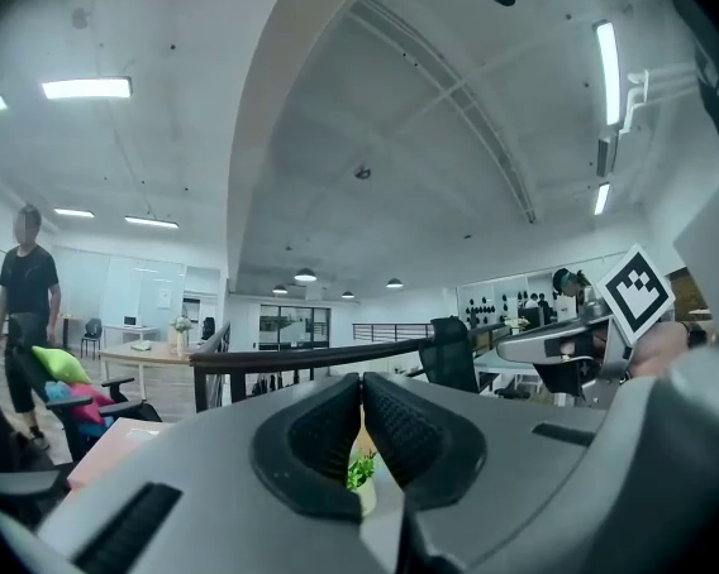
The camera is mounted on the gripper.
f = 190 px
- Is the point at (198, 278) less than 7.1 m away from where the picture was taken?
- yes
- Judging from the image, how far is the point at (456, 180) from the point at (304, 156)? (in m) Roughly is fine.
- 2.6 m
- Let me know whether the point at (338, 281) is farther from the camera than 4 m.
- yes
- whats closer to the camera the point at (185, 268) or the point at (227, 132)
- the point at (227, 132)
- From where the camera sits, does the point at (332, 197) lie nearer than the point at (304, 156)?
- no
